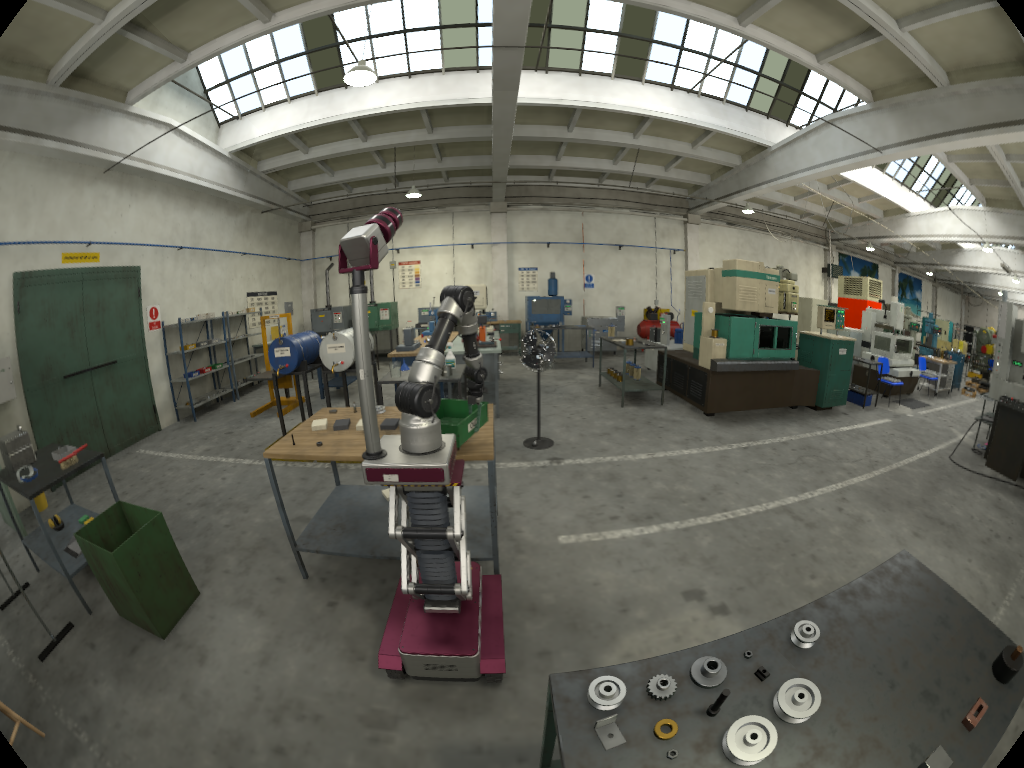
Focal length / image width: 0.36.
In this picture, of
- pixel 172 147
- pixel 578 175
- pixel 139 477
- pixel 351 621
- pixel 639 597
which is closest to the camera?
pixel 351 621

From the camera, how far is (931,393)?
4.716m

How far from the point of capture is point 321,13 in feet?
7.112

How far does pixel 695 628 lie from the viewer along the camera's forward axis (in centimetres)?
142.5

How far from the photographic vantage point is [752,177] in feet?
20.032

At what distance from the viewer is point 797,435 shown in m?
3.611

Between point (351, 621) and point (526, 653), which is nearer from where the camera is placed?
point (526, 653)

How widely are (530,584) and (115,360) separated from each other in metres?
5.885

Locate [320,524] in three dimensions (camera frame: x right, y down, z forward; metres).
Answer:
(-1.188, 0.872, 1.991)

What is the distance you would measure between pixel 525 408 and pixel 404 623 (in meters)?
3.927

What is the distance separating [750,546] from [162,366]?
300.59 inches

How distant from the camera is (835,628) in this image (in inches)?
19.71

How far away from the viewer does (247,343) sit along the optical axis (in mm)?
6597

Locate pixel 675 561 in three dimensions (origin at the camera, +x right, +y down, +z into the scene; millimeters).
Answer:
(1004, 1090, 1959)

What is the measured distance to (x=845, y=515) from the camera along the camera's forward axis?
1.989 m

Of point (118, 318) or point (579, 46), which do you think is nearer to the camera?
point (118, 318)

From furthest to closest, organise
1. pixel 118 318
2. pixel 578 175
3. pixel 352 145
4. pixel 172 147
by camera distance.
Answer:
1. pixel 578 175
2. pixel 352 145
3. pixel 172 147
4. pixel 118 318

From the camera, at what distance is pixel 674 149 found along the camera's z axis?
6.266 metres

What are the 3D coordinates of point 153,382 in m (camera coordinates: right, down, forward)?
(-5.597, -0.023, 3.903)

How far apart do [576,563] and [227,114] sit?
8918mm

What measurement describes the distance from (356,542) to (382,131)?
7300mm

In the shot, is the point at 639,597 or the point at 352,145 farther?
the point at 352,145

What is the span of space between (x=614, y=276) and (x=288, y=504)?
9.330 meters
